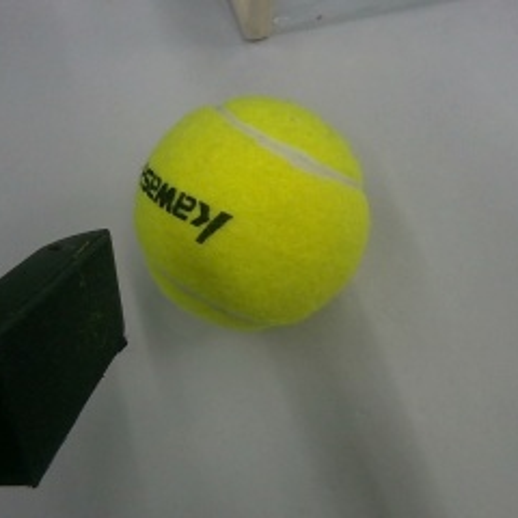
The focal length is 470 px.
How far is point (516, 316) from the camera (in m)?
0.167
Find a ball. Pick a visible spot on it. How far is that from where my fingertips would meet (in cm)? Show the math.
Where the fingertips would meet: pixel (332, 286), depth ≈ 11.2 cm
Ball: pixel (255, 212), depth ≈ 11.0 cm
Forward = object depth − fingertip depth = 11.0 − 11.2 = -0.2 cm
Right of the fingertips ≈ -1.8 cm
Down from the fingertips ≈ -1.7 cm
Straight-line distance = √(forward² + right² + down²) = √((-0.2)² + (-1.8)² + (-1.7)²) = 2.5 cm
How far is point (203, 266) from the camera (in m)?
0.113
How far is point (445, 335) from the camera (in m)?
0.163
